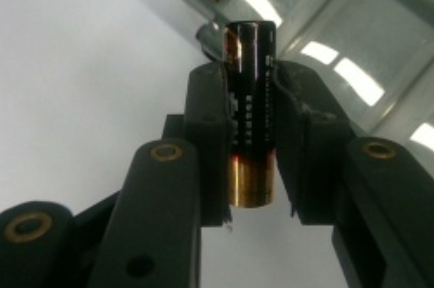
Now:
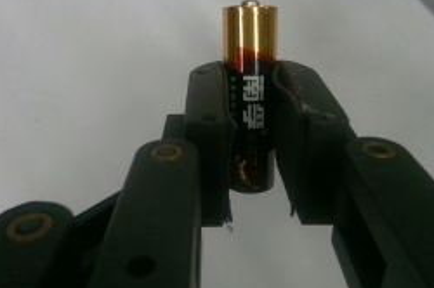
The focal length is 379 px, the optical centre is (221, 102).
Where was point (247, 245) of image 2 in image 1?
out of view
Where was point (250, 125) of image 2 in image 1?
moved
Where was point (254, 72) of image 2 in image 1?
moved
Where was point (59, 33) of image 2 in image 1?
hidden
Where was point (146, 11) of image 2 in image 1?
hidden
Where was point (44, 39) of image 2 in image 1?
hidden
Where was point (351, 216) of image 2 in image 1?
on the gripper
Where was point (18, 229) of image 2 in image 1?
on the gripper
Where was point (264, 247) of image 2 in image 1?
out of view
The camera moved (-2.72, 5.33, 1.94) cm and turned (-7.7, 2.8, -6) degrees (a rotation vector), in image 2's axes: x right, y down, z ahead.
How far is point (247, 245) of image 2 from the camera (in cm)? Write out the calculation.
Same point in image 1: out of view, so can't triangulate
Estimated depth ≈ 14.4 cm
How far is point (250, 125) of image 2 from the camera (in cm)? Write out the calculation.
Same point in image 1: it moved, so can't triangulate
Estimated depth ≈ 8.9 cm
